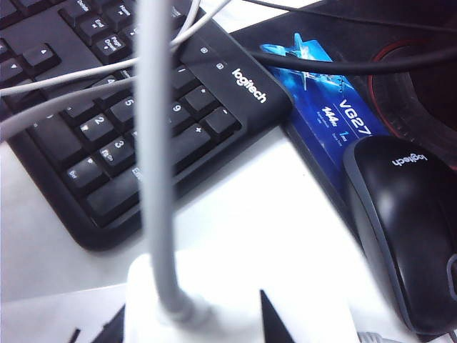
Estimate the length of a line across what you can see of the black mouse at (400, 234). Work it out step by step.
Actual size: about 9.6 cm
Edge pixels: (400, 139), (400, 315)
Apparent size = 315 - 139 = 176 px
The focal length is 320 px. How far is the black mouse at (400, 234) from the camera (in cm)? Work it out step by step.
Depth = focal length * actual size / apparent size = 320 * 9.6 / 176 = 17.5 cm
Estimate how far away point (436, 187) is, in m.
0.172
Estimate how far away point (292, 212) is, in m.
0.197
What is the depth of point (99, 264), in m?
0.171
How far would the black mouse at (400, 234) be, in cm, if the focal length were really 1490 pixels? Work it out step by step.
Depth = focal length * actual size / apparent size = 1490 * 9.6 / 176 = 81.3 cm
